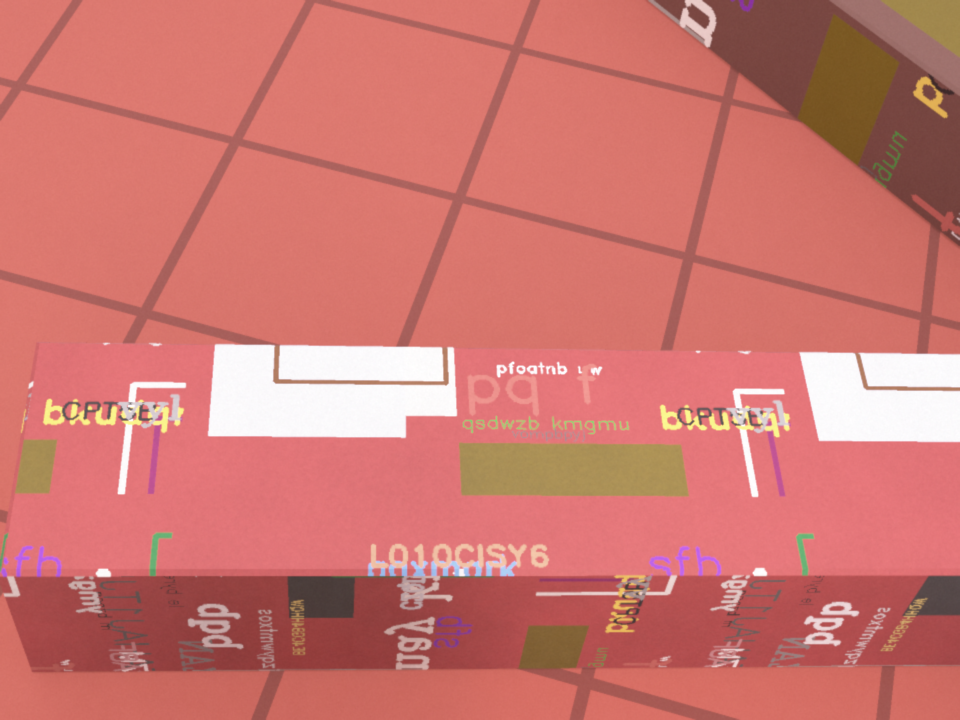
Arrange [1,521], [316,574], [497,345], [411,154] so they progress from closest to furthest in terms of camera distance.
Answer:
[316,574], [1,521], [497,345], [411,154]

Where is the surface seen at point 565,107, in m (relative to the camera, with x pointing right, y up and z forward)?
(0.020, 0.060, 0.351)

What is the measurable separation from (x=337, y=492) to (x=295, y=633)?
26 millimetres

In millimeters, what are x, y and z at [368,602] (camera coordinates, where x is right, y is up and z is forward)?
(-18, -39, 240)

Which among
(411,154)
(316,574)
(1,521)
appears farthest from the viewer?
(411,154)

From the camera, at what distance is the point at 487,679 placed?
0.860 ft

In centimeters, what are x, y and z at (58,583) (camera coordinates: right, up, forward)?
(-6.5, -3.5, 23.1)

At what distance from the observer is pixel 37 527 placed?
0.233 meters

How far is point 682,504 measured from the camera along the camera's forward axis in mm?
245

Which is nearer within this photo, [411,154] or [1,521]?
[1,521]

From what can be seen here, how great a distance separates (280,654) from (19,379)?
0.270 ft

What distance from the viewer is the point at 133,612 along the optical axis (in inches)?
9.42

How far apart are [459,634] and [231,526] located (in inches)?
1.73

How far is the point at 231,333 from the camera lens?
30.3 cm

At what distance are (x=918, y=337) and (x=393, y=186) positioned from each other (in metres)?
0.119

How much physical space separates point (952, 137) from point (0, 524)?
21.0cm

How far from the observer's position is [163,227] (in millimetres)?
319

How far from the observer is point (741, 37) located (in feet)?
1.168

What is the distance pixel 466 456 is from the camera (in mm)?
247

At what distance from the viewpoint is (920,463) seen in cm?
25.4

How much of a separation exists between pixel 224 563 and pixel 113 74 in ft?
0.515
